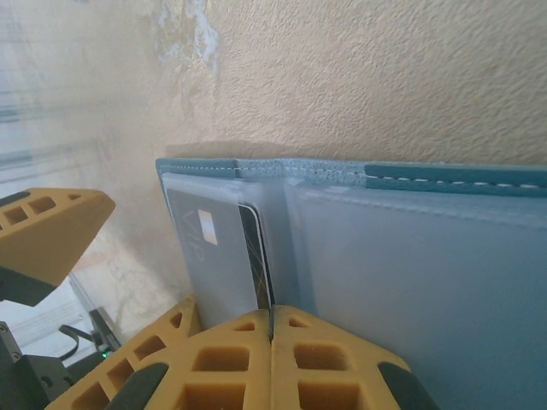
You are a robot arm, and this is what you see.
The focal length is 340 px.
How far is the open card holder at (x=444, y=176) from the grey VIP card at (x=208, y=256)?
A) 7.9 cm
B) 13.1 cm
A

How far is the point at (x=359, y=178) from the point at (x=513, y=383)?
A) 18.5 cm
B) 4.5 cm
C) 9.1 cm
B

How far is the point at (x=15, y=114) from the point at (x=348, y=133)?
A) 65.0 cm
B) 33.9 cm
A

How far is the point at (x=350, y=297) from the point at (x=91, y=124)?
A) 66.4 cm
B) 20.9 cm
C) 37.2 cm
B

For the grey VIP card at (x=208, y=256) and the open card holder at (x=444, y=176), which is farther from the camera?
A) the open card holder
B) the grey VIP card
B

